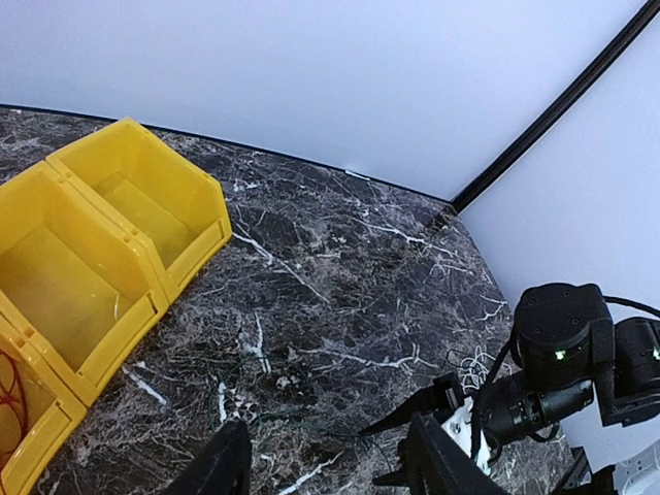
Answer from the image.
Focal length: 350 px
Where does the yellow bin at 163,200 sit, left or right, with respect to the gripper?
Left.
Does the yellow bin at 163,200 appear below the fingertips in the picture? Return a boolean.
False.
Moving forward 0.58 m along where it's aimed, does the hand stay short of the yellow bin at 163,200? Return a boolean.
False
